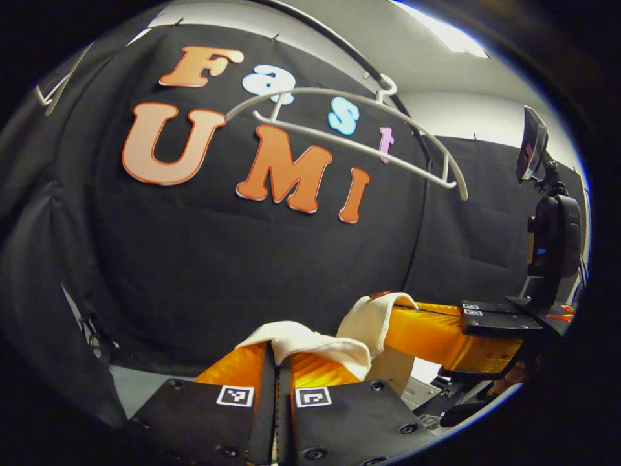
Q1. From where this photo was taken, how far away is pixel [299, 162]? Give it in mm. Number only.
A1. 724

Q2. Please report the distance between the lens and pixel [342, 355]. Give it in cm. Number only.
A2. 8.8

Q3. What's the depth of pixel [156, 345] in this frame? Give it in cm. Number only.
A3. 58.0

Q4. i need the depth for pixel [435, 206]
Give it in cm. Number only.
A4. 110.6

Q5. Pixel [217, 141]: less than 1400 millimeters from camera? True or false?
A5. True

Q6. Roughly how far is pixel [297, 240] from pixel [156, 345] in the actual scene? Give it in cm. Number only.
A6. 82.4

